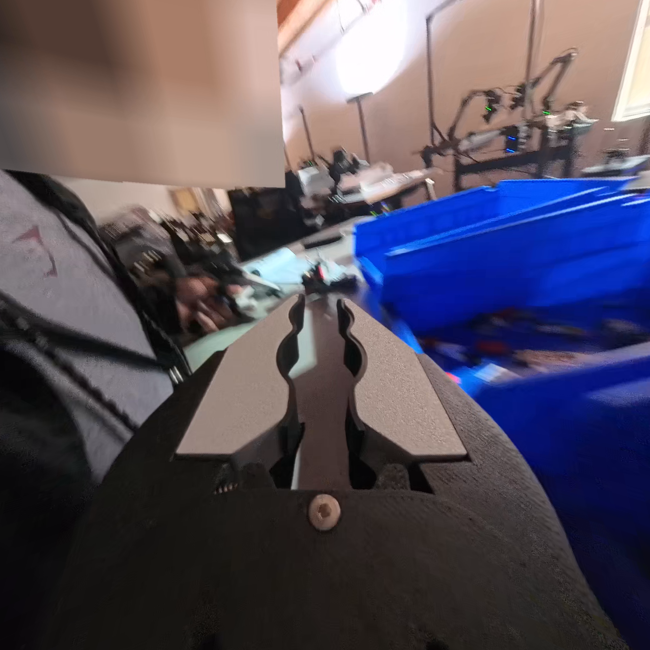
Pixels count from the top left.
Operator: Depth estimate for point column 557, row 527, please. Round it. Reply in plain English.
Robot: Along the camera's viewing axis, point column 557, row 527 is 0.05 m out.
Operator: For the log: distance between point column 422, row 48 and point column 625, row 630? Round it. Reply in plain English.
Robot: Between point column 422, row 48 and point column 625, row 630, the distance is 4.90 m.
Operator: Guess how far point column 572, row 311 is from the lens. Round it. Reply in plain English.
Robot: Relative to the camera, point column 572, row 311 sits at a depth of 0.29 m.
Operator: Judge whether point column 461, row 157 lies more than 5.3 m away from the camera. Write 1 for yes and 0 for no.
Robot: 0
Operator: How much extra distance from the camera does point column 389, row 139 have compared with point column 422, row 48? Round it. Reply in plain English.
Robot: Point column 389, row 139 is more remote from the camera than point column 422, row 48 by 0.87 m.
Operator: At what distance from the camera does point column 565, row 372 appear? Round it. Reply in plain English.
Robot: The camera's distance to point column 565, row 372 comes out to 0.12 m.
